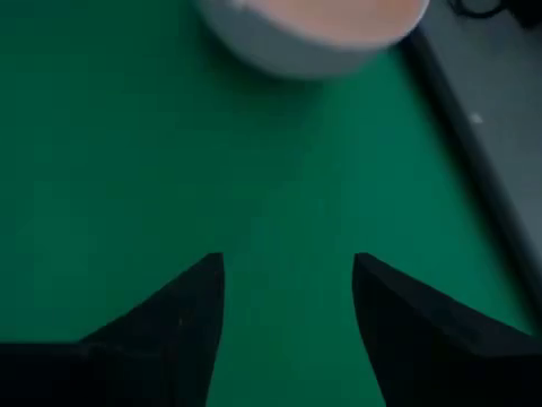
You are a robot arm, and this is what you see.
The point at 373,114 is further than the beige bowl at 313,27 by how much?
A) 0.173 meters
B) 0.348 meters
C) 0.121 meters
D) 0.245 meters
-> C) 0.121 meters
Could you tell me how far apart the beige bowl at 313,27 and the point at 149,253 really are?
A) 0.118 meters
B) 0.178 meters
C) 0.404 meters
D) 0.268 meters
-> B) 0.178 meters
Tell me how far into the scene the point at 149,253 sits, measured from the camera.
A) 0.972 meters
B) 0.487 meters
C) 0.243 meters
D) 1.942 meters
-> C) 0.243 meters
How far is the point at 93,122 from me, looking through this camera?
A) 0.254 meters
B) 0.062 meters
C) 0.030 meters
D) 0.125 meters
-> A) 0.254 meters
Please report the distance between the lens and the point at 322,236.
A) 0.138 meters
B) 0.292 meters
-> B) 0.292 meters
For this image, determine the depth of the point at 242,174.
A) 0.131 meters
B) 1.325 meters
C) 0.283 meters
D) 0.613 meters
-> C) 0.283 meters
